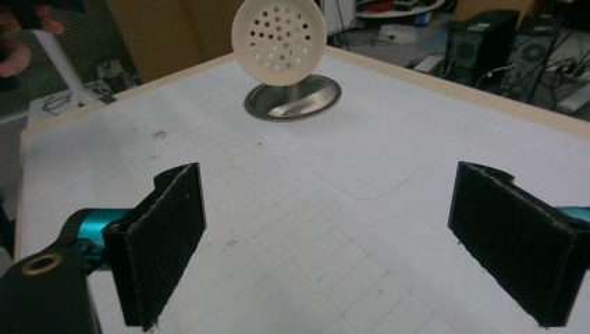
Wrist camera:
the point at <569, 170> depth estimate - 275 mm
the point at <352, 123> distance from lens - 382 mm
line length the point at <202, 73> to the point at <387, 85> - 352 mm
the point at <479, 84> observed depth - 1484 mm
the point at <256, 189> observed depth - 309 mm
